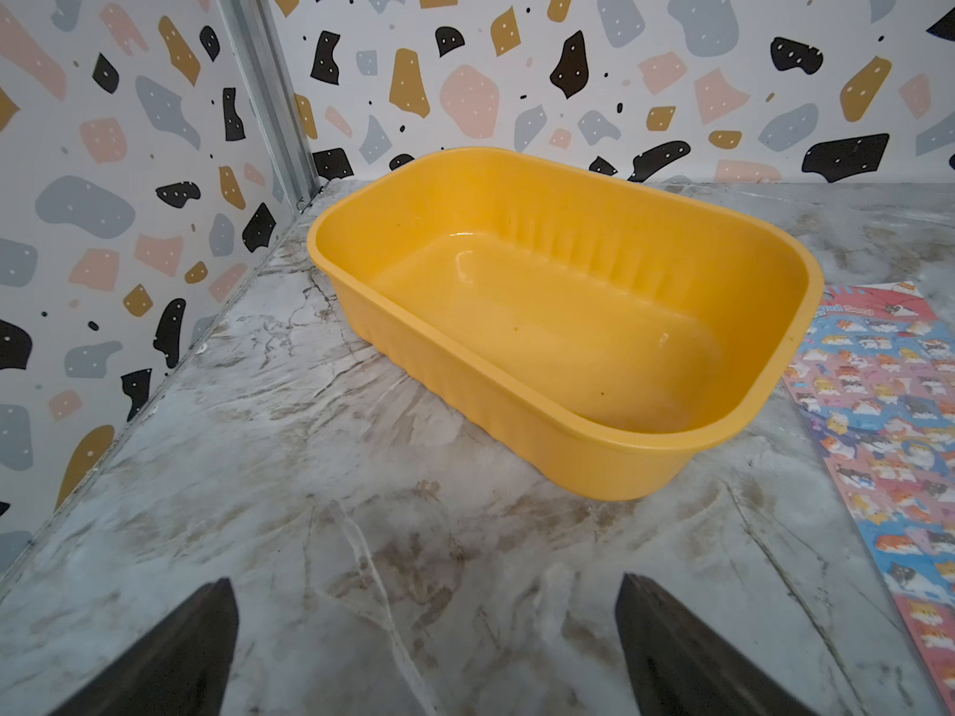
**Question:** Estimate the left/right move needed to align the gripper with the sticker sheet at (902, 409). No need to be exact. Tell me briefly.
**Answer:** Approximately 23 centimetres to the right.

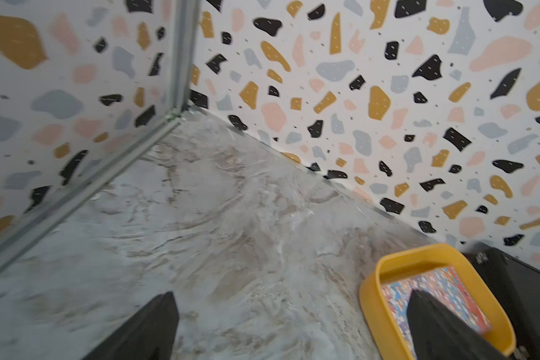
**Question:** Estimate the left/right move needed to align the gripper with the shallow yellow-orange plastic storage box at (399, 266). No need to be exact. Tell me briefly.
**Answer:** Approximately 18 centimetres to the right.

